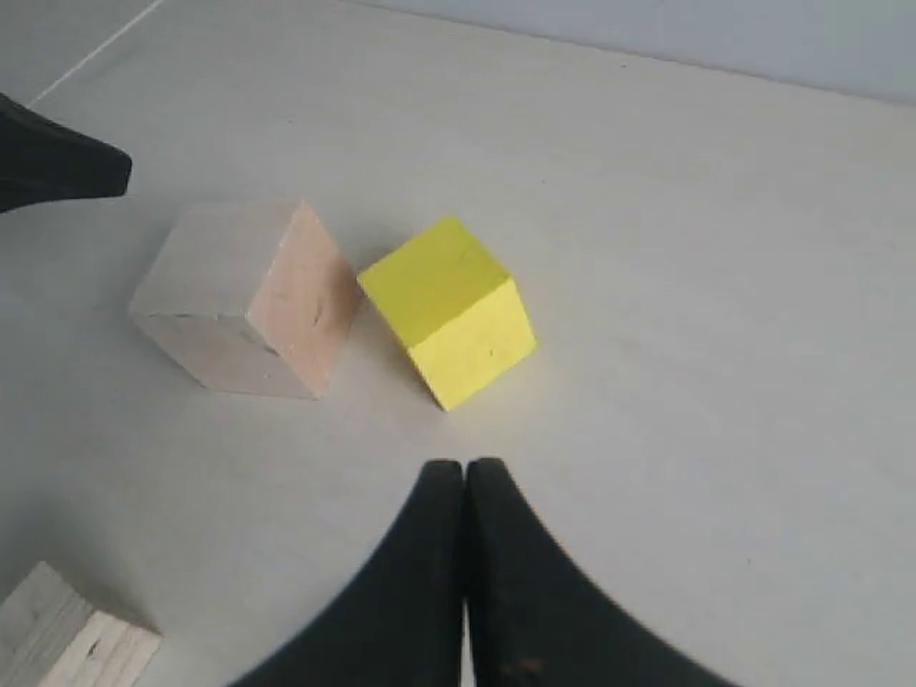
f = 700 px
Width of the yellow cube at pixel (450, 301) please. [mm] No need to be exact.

59 mm.

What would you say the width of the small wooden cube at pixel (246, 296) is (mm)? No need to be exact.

109 mm.

